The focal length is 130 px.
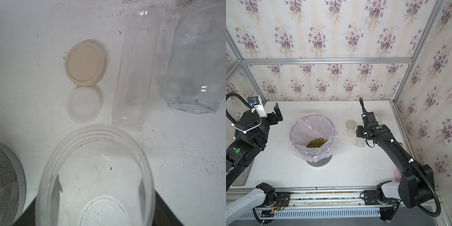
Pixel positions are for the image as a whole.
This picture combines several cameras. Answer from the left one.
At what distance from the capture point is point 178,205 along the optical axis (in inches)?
8.74

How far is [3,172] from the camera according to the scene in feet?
0.672

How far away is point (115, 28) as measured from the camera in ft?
0.853

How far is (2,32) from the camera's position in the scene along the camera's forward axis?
279mm

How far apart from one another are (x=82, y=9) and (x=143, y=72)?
0.189 m

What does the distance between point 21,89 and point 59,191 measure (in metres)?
0.258

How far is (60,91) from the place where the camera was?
0.256 m

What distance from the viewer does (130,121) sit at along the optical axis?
9.46 inches

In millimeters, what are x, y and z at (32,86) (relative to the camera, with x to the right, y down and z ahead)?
(-177, -54, 261)

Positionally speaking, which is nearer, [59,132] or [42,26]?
[59,132]

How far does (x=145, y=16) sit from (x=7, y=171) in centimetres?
38.2

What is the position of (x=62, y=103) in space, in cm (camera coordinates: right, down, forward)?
(-10.6, -1.9, 25.4)

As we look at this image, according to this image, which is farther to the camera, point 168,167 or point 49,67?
point 49,67

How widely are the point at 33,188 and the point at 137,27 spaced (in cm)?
36.4

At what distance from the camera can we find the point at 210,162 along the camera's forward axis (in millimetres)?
225

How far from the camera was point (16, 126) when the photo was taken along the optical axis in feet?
0.837

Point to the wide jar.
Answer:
[95,149]
